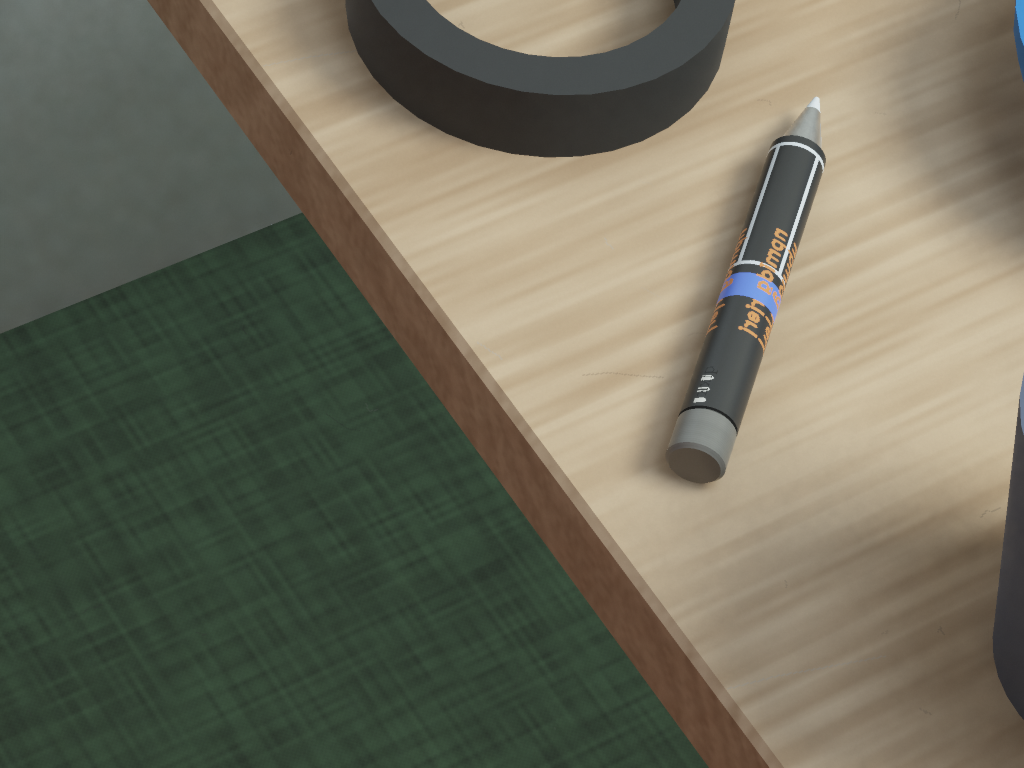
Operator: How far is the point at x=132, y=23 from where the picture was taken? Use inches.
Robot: 59.8
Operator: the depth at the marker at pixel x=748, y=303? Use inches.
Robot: 34.5
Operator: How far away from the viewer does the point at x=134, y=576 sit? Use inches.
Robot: 61.4
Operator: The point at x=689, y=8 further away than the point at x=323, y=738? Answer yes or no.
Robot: No
